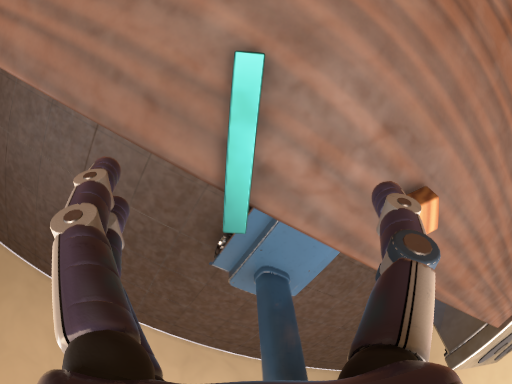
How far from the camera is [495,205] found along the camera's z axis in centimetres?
27.8

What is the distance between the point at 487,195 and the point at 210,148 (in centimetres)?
38.4

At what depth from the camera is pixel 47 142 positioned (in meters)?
1.071

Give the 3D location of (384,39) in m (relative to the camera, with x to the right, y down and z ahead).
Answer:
(0.114, -0.135, 0.180)

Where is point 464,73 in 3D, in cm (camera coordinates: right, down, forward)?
(22.3, -12.7, 19.0)

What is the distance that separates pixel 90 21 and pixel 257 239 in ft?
3.489

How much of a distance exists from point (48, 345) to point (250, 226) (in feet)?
5.736

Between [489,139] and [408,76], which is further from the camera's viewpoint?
[489,139]

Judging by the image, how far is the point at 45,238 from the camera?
4.546ft

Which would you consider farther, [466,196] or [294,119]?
[466,196]

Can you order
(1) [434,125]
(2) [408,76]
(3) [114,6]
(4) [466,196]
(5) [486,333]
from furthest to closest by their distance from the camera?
(5) [486,333]
(4) [466,196]
(1) [434,125]
(2) [408,76]
(3) [114,6]

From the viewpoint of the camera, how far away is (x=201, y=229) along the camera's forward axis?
137.4 centimetres

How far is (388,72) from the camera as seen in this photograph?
0.195 meters

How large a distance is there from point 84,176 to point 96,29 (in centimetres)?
16.8

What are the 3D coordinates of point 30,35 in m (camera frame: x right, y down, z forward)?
(-0.227, -0.157, 0.152)

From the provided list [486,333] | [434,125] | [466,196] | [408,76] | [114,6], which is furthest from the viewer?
[486,333]

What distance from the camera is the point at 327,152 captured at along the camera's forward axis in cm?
23.2

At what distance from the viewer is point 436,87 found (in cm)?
20.0

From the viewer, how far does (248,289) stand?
122.9 cm

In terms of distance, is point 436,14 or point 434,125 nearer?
point 436,14

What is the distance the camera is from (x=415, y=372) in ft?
0.100

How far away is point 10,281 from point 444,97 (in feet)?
8.335

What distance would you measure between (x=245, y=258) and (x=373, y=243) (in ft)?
3.027
